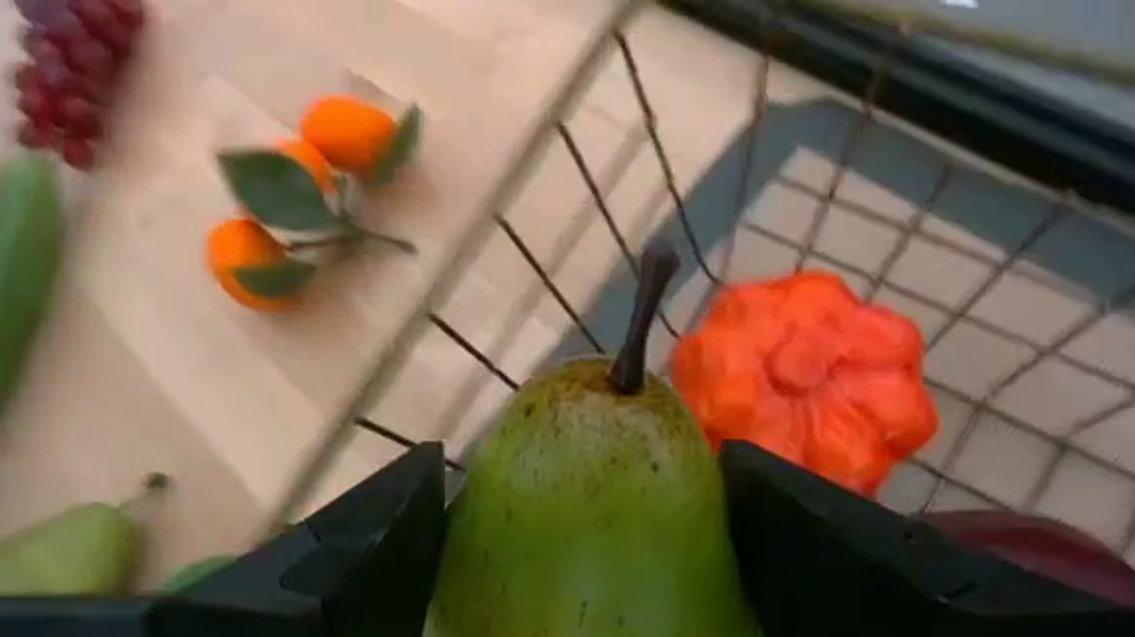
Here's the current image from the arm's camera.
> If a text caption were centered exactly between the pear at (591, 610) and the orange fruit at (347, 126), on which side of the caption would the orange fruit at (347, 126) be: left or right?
Left
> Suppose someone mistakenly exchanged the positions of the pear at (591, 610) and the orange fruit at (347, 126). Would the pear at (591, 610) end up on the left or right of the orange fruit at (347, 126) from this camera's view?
Left
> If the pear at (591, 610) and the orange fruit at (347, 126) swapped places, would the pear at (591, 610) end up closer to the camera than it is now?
No
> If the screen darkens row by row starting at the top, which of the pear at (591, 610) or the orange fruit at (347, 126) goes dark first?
The orange fruit
